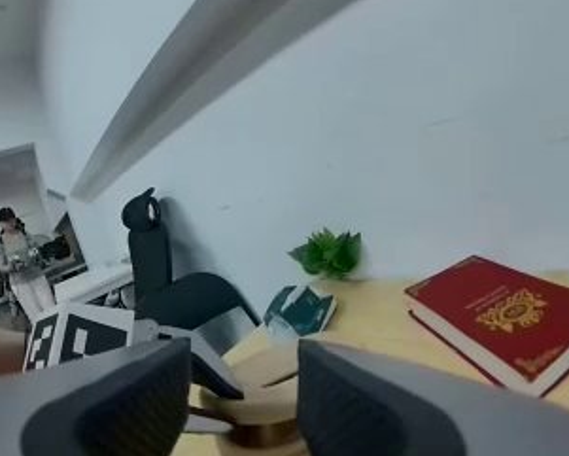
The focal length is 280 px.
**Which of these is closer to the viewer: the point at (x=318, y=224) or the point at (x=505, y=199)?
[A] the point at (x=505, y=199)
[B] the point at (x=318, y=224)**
[A]

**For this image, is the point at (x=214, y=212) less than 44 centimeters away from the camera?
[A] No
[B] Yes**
[A]

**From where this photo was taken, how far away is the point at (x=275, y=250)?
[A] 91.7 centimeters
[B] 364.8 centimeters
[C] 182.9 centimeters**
[A]

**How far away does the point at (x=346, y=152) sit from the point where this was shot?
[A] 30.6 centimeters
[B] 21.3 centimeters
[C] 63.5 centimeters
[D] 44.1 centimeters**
[C]

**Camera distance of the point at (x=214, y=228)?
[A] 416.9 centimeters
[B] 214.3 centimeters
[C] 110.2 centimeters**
[C]

